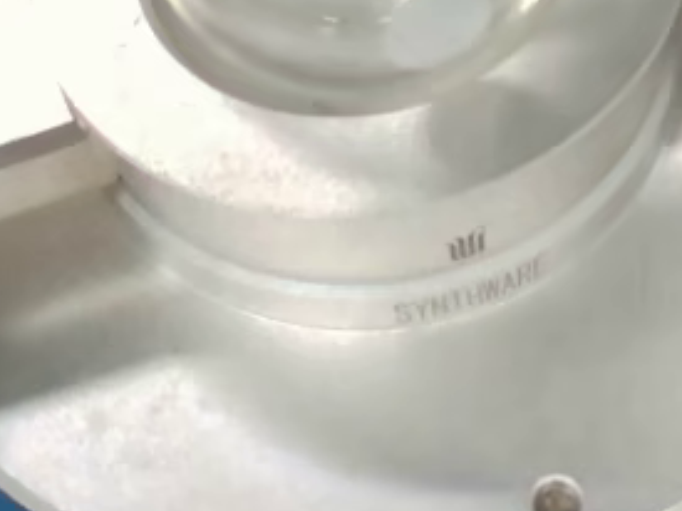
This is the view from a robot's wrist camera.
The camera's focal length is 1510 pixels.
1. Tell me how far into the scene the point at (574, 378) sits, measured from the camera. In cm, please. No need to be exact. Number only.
19
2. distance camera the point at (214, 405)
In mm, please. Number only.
187
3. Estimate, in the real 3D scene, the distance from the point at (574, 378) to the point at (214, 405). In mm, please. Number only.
44
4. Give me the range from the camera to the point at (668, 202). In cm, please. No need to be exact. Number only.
20
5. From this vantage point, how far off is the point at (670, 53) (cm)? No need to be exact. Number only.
19
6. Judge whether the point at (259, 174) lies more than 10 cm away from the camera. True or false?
True
